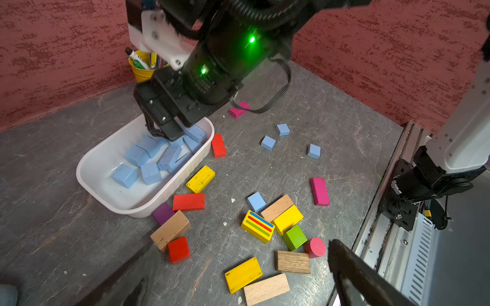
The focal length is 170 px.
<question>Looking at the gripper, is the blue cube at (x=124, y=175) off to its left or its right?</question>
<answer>left</answer>
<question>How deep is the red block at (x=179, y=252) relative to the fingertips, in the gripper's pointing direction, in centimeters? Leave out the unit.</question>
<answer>11.9</answer>
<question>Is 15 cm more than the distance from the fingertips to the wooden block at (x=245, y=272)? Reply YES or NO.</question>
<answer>NO</answer>
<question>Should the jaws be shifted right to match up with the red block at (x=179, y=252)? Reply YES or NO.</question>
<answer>NO</answer>
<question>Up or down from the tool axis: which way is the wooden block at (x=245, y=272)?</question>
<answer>down</answer>
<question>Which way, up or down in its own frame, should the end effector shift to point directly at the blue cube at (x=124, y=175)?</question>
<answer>down</answer>
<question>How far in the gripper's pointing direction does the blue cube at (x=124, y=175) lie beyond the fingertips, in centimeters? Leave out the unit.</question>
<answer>21.9</answer>
